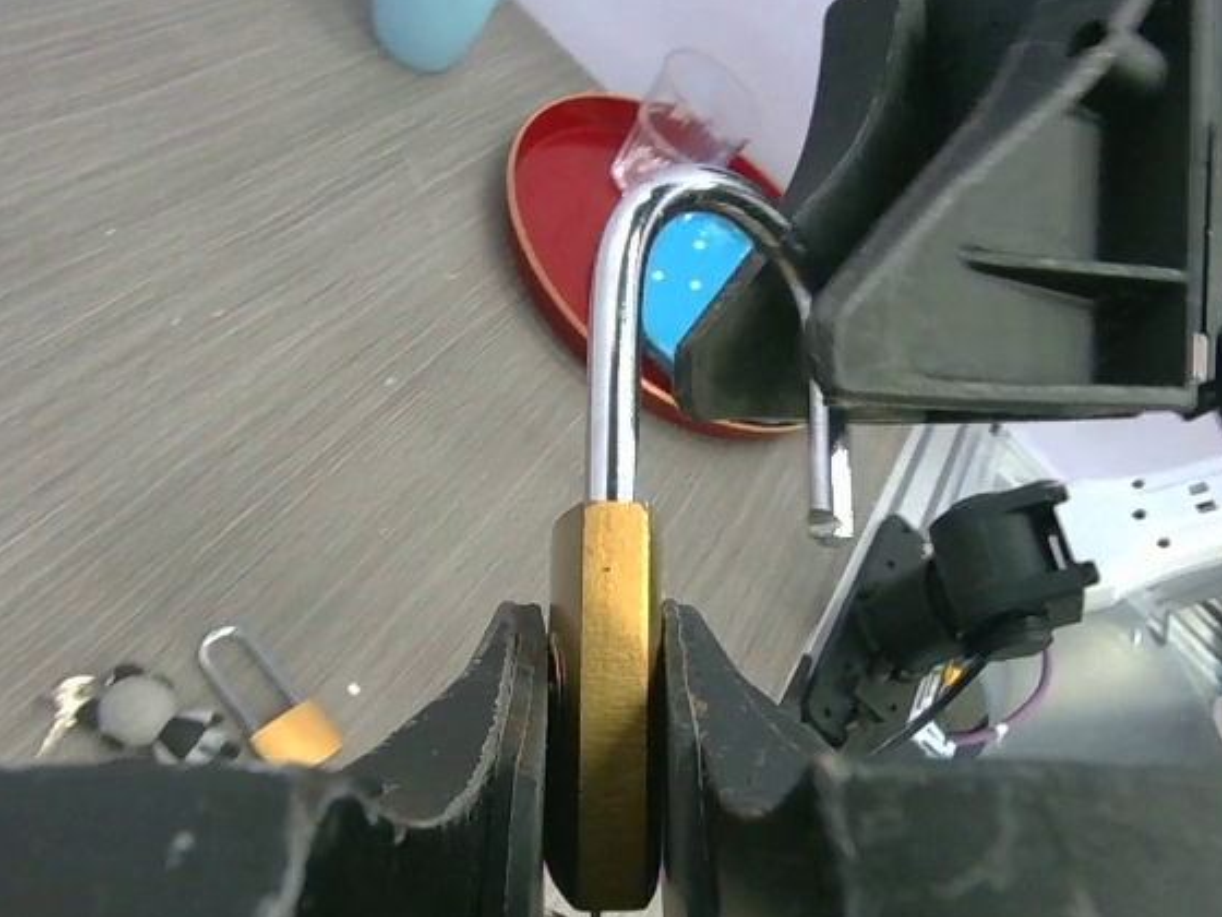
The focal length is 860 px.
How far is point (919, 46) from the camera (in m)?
0.171
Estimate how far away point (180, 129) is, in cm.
47.2
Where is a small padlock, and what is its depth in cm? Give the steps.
Position in the image: (300, 739)
Edges: (241, 723), (286, 679)
Span in pixels = √((286 − 241)² + (723 − 679)²) = 63 px
Actual span ≈ 2.5 cm
Depth = focal length × actual span ÷ span in pixels = 860 × 2.5 ÷ 63 = 34.1 cm
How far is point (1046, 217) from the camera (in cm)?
15.1
